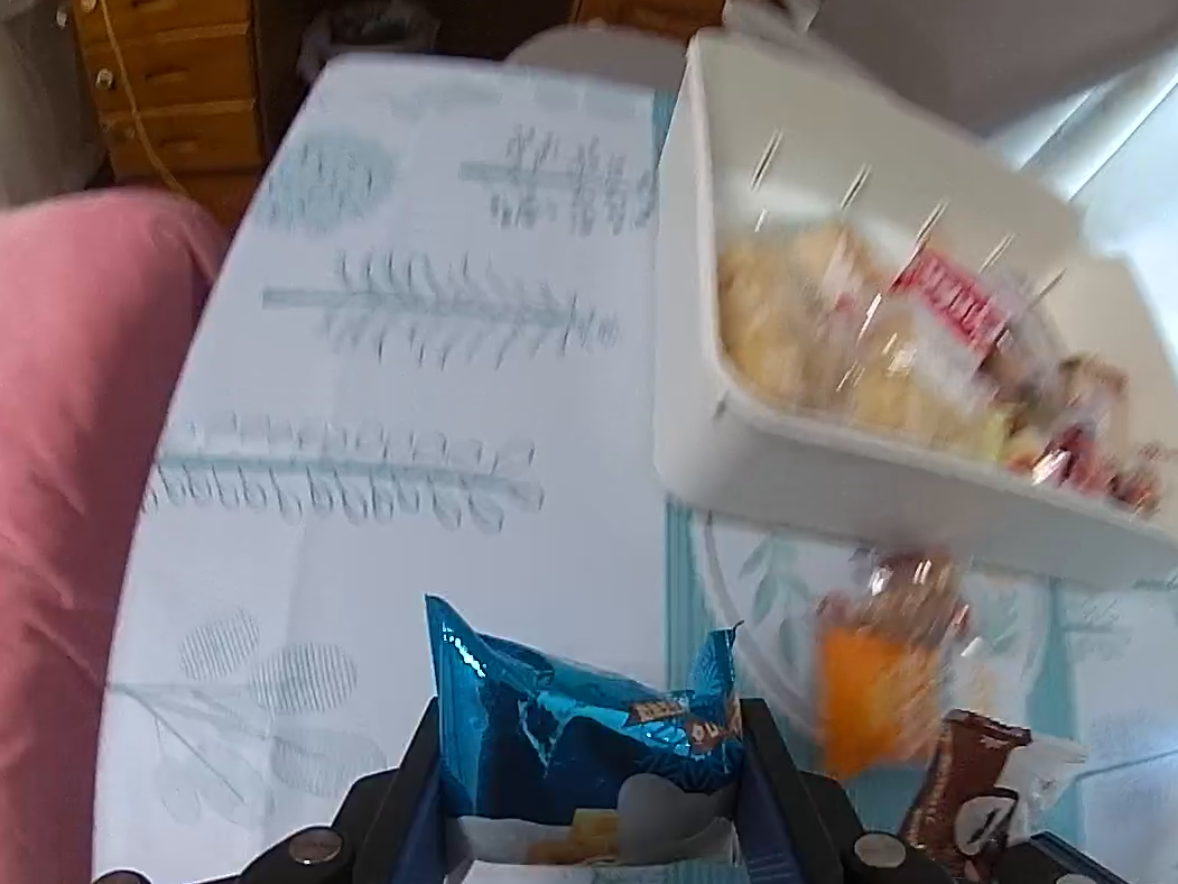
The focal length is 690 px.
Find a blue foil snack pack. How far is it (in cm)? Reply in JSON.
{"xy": [569, 763], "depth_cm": 9.4}
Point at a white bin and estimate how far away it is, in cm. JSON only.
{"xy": [732, 454], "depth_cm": 21.8}
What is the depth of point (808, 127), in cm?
32.2
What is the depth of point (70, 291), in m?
0.369
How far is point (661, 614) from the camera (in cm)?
25.5
